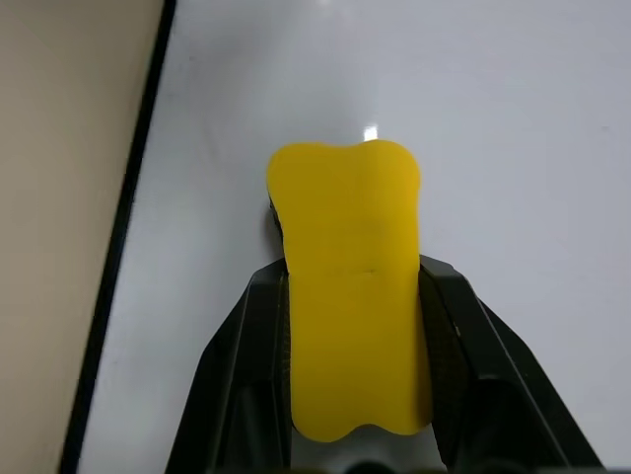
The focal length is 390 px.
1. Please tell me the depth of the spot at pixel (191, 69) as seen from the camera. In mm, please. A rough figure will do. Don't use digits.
One hundred twenty-four millimetres.
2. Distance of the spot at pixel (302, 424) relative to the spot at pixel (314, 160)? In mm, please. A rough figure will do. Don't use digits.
Fifty-eight millimetres.
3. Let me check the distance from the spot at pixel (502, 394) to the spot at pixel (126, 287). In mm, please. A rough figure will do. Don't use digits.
Ninety millimetres.
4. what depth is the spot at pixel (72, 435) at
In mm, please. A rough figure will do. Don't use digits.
Ninety-two millimetres.
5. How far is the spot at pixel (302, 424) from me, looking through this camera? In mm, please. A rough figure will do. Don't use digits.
Seventy-eight millimetres.
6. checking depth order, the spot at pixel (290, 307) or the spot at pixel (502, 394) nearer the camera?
The spot at pixel (502, 394).
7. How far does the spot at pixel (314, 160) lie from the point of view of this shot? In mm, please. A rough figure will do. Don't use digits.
Ninety-two millimetres.
